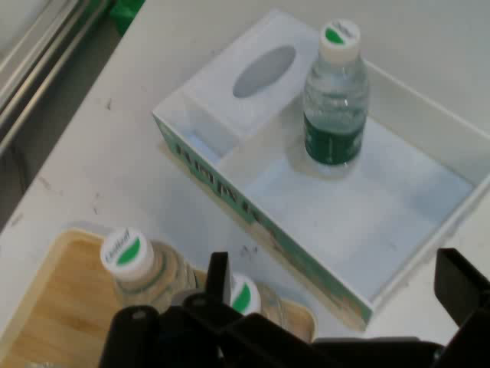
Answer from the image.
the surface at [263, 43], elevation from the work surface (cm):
7.9
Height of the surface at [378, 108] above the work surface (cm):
2.3
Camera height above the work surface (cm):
46.4
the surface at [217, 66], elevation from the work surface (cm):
7.9
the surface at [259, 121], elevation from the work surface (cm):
7.7
